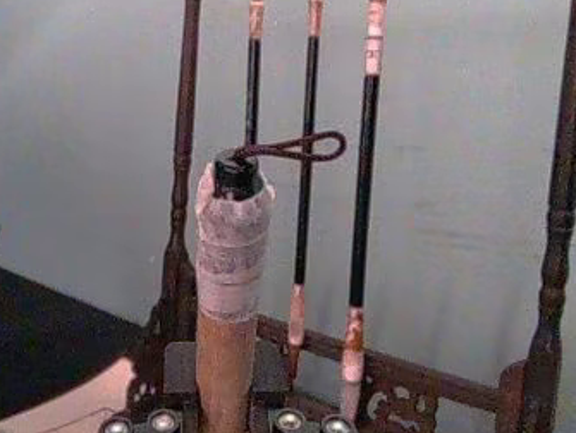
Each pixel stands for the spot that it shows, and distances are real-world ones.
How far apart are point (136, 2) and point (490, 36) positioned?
36.6 centimetres

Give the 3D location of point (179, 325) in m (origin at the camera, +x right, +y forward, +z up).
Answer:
(-0.080, 0.499, -0.079)

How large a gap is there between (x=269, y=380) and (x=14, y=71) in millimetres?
786

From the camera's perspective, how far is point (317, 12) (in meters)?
0.401

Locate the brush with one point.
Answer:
[229, 267]

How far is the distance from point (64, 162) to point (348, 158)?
388mm

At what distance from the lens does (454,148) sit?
502 millimetres

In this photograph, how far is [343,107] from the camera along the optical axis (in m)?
0.549

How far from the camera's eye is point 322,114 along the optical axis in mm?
561

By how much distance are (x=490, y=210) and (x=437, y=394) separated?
15.0cm

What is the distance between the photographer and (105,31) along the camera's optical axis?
706mm

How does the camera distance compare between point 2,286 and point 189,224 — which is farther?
point 2,286

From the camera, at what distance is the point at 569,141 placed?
1.135 feet

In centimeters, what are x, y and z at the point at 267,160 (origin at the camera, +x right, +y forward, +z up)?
(-1.9, 60.4, 5.0)

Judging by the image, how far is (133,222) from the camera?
2.373 feet

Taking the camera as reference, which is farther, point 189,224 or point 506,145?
point 189,224

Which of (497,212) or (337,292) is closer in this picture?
(497,212)

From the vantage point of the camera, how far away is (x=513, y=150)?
1.570ft
